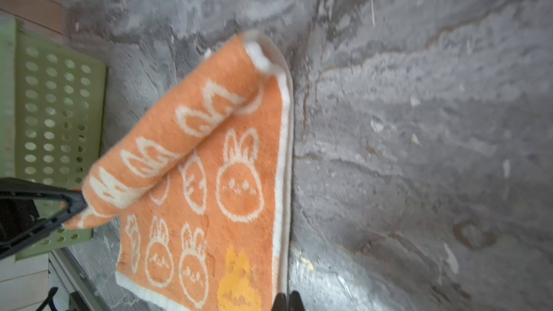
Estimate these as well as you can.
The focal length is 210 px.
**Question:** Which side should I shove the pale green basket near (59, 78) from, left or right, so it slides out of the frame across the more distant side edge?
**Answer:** left

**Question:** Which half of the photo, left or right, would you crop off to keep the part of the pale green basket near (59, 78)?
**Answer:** right

